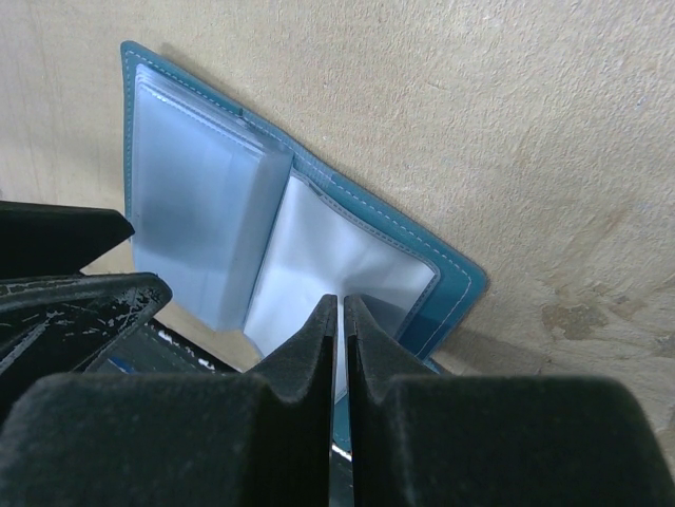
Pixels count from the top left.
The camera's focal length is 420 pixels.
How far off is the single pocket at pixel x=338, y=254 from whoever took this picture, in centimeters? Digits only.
14.3
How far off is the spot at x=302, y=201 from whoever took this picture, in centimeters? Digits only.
14.1
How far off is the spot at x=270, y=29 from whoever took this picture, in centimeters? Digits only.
13.1
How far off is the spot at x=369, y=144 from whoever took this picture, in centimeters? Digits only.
12.7
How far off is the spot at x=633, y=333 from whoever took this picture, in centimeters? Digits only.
10.5
